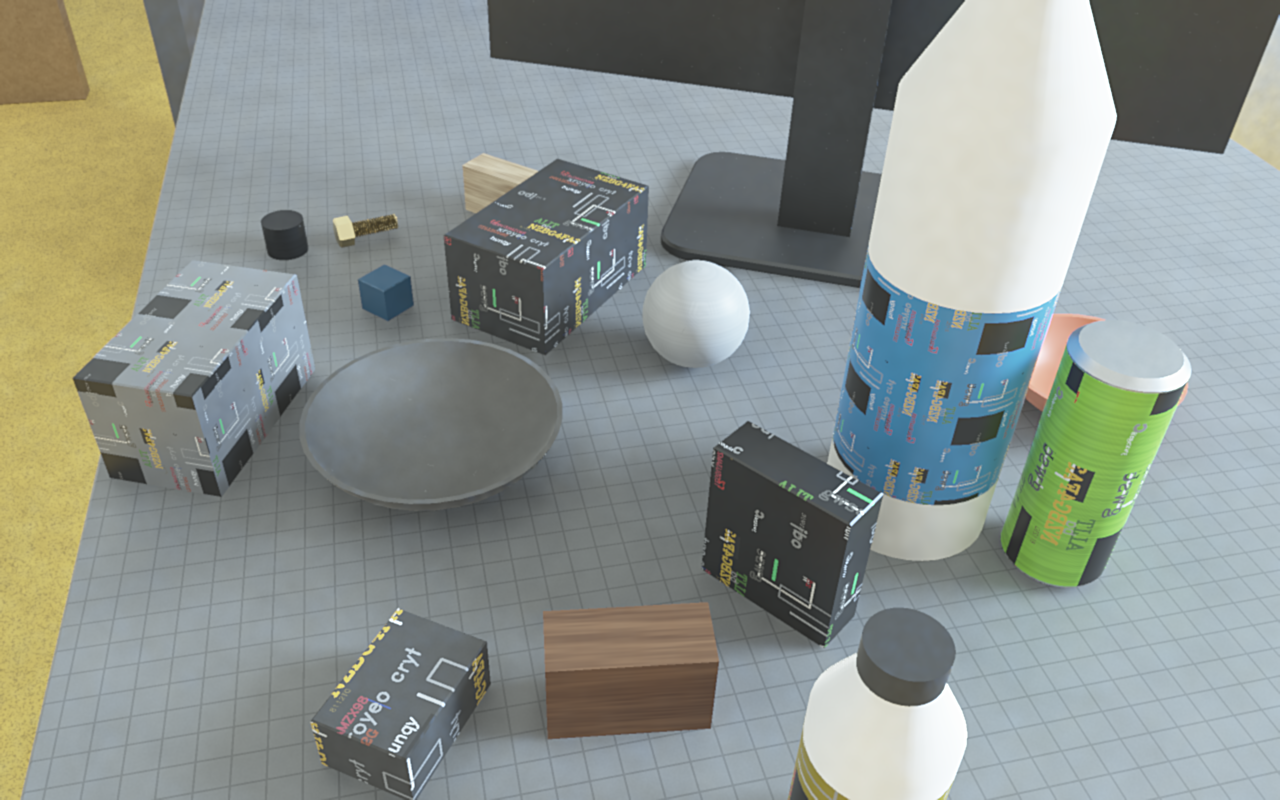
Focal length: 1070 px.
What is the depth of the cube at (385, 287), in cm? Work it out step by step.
Real size ≈ 3.7 cm
Endpoints: (382, 265), (390, 319)
Size in pixels = √((390 − 382)² + (319 − 265)²) = 55 px
Depth = focal length × real size ÷ size in pixels = 1070 × 3.7 ÷ 55 = 72.0 cm
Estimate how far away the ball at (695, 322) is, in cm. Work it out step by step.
Real size ≈ 6.4 cm
Endpoints: (695, 261), (695, 367)
Size in pixels = 367 − 261 = 106 px
Depth = focal length × real size ÷ size in pixels = 1070 × 6.4 ÷ 106 = 64.6 cm
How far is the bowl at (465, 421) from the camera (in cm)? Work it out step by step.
Real size ≈ 14.2 cm
Endpoints: (299, 435), (562, 413)
Size in pixels = √((562 − 299)² + (435 − 413)²) = 264 px
Depth = focal length × real size ÷ size in pixels = 1070 × 14.2 ÷ 264 = 57.6 cm
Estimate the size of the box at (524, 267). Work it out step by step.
Real size ≈ 14.9 cm
Endpoints: (463, 323), (625, 179)
Size in pixels = √((625 − 463)² + (323 − 179)²) = 217 px
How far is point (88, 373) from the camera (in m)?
0.545
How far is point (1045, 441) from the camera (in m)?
0.509
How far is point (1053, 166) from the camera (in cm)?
41.9
